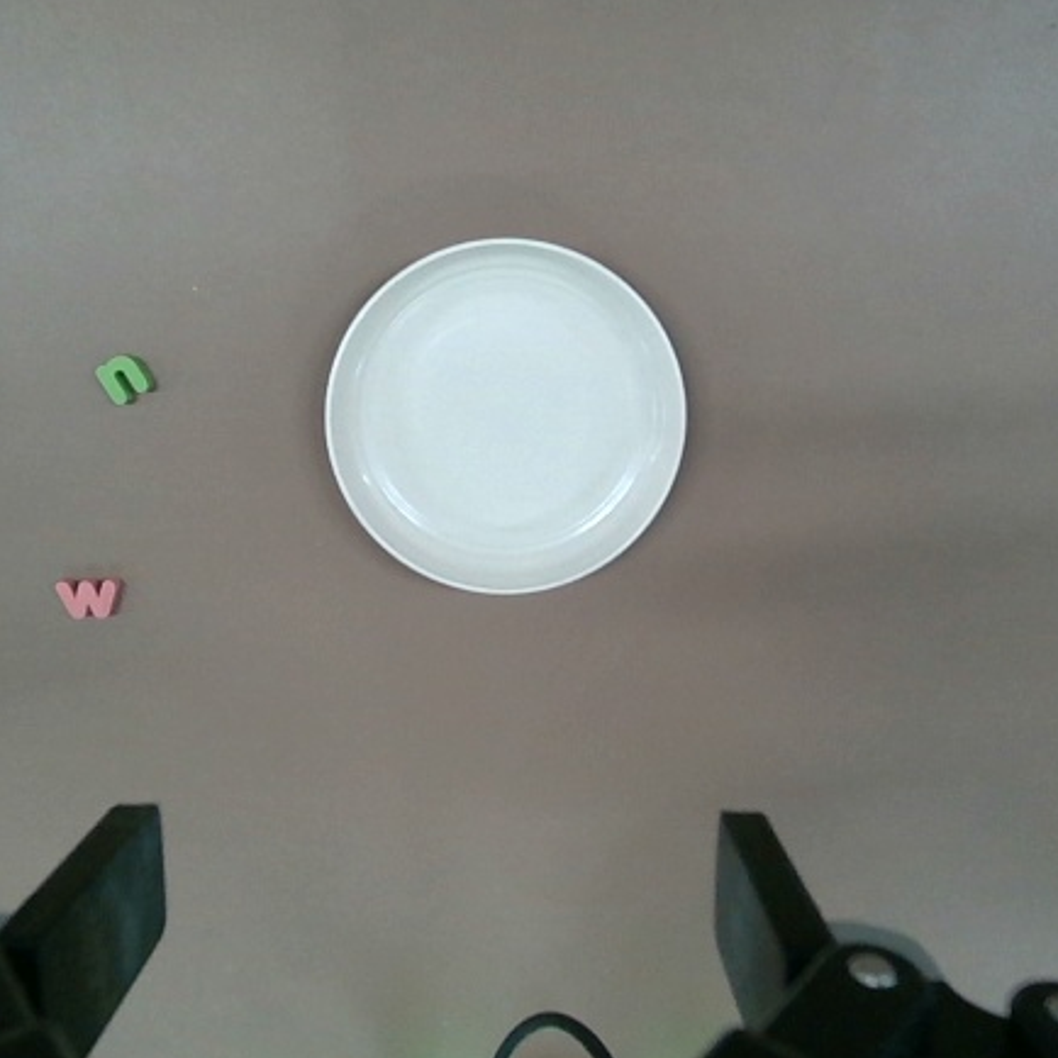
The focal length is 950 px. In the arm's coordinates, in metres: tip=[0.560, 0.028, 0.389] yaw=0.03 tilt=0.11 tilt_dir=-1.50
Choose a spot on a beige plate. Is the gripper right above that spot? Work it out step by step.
Beige plate: at (505, 418)
Spot straight below the gripper: (481, 439)
Error right in the image ≈ 0.013 m
Error up in the image ≈ 0.013 m
Image right, in the arm's axes = (cos(yaw), sin(yaw)) = (cos(0.03), sin(0.03)) = (1.000, 0.030)
Image up, in the arm's axes = (-sin(yaw), cos(yaw)) = (-0.030, 1.000)
Move = error right · image right + error up · image up = 0.013 · (1.000, 0.030) + 0.013 · (-0.030, 1.000) = (0.013, 0.013) m
New position = tip + move = (0.560, 0.028) + (0.013, 0.013) = (0.573, 0.041) m
Distance to move = √(0.013² + 0.013²) = 0.018 m
Lined up (within 0.02 m)? 0.018 < 0.02, so yes
